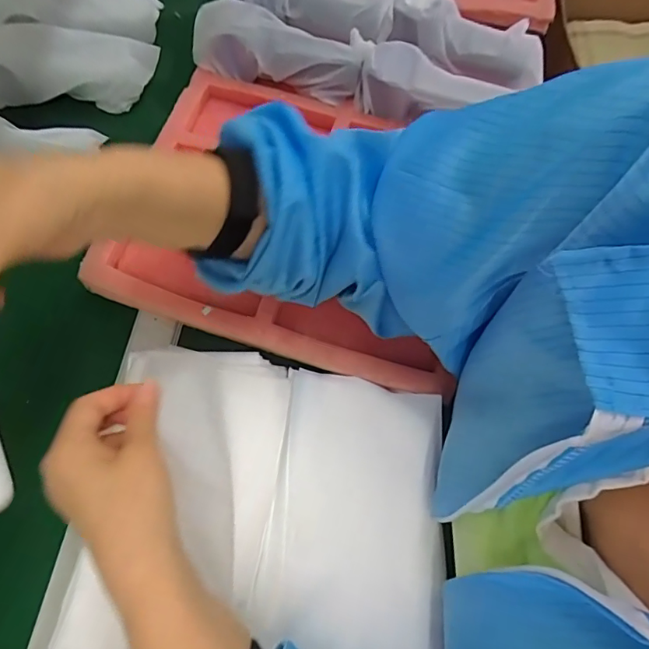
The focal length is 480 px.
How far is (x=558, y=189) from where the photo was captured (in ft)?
0.74

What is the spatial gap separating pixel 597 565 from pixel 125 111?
567 millimetres

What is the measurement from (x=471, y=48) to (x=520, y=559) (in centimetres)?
47.6

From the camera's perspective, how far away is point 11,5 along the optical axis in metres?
0.49

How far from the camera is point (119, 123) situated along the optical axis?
52.7 centimetres

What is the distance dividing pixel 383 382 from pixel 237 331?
12.8cm

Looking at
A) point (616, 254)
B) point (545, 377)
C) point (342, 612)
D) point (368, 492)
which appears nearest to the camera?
point (616, 254)

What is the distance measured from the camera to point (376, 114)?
49.7 cm

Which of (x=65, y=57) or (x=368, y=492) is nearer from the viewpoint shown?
(x=368, y=492)

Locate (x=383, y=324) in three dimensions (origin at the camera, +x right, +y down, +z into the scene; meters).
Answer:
(0.045, 0.001, 0.387)

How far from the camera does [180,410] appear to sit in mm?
317

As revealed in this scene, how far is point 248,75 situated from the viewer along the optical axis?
1.637ft

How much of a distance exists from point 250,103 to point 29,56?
0.22 m

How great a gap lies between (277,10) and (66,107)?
0.809 feet

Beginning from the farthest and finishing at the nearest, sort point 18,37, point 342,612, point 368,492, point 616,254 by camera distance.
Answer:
point 18,37 > point 368,492 > point 342,612 > point 616,254

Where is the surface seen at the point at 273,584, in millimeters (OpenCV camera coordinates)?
(-37, 184, 325)

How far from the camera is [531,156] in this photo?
0.818ft

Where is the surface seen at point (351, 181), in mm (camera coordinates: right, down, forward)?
(16, -92, 320)

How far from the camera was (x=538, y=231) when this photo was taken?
0.24 meters

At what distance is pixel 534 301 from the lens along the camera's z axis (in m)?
0.24

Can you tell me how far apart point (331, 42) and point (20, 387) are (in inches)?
17.65

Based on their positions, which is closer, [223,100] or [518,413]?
[518,413]
